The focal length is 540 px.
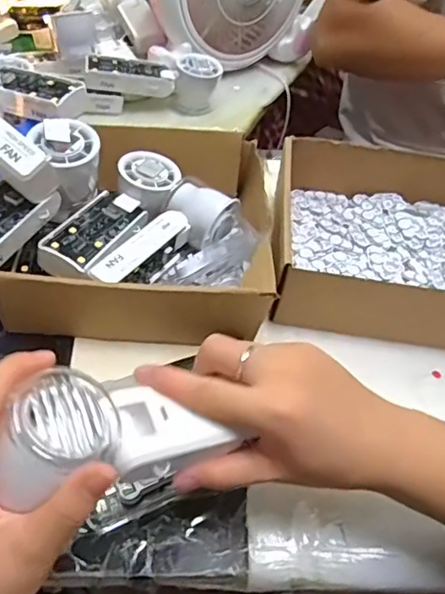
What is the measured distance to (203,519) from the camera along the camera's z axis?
35.0 centimetres

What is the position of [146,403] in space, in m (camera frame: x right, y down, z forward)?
(-0.041, 0.057, 0.286)

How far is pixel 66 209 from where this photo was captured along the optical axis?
45.9 centimetres

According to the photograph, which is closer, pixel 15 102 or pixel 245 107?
pixel 15 102

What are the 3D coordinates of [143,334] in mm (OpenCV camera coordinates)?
(-64, 30, 429)

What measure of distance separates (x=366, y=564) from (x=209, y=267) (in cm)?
23.7

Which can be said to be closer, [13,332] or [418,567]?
[418,567]

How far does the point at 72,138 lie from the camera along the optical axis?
0.422 metres

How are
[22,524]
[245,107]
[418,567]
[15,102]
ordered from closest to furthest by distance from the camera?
[22,524], [418,567], [15,102], [245,107]

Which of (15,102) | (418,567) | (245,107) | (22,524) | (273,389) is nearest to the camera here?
(22,524)

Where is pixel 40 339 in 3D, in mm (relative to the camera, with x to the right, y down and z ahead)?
(-151, 35, 433)

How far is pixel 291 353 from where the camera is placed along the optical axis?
309 millimetres

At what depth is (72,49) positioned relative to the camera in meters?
0.683

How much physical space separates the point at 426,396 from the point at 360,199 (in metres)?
0.216

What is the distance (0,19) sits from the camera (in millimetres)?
800

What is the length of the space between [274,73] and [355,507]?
2.082 feet

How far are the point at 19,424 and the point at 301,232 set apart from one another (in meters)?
0.355

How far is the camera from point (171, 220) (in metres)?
0.453

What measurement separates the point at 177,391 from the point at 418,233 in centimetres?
33.9

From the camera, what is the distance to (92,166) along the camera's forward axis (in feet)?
1.449

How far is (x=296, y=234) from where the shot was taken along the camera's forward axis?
0.520 metres

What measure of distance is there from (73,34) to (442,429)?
634 millimetres

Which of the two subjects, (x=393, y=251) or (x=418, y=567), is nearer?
(x=418, y=567)
